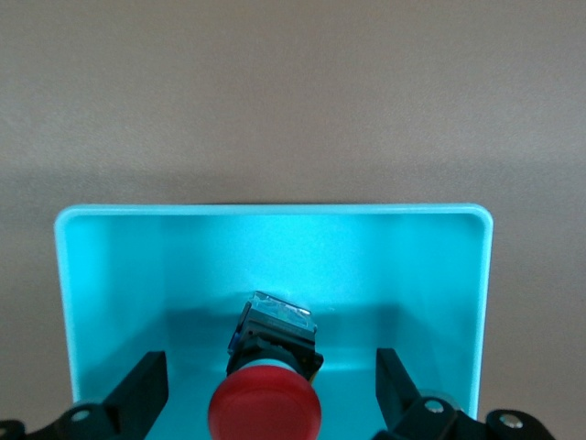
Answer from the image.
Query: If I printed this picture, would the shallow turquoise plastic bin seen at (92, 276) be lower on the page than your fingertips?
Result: No.
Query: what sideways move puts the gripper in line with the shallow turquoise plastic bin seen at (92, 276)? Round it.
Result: Roughly 0.06 m left for the shallow turquoise plastic bin seen at (92, 276).
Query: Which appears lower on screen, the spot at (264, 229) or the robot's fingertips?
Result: In the picture, the robot's fingertips appear lower than the spot at (264, 229).
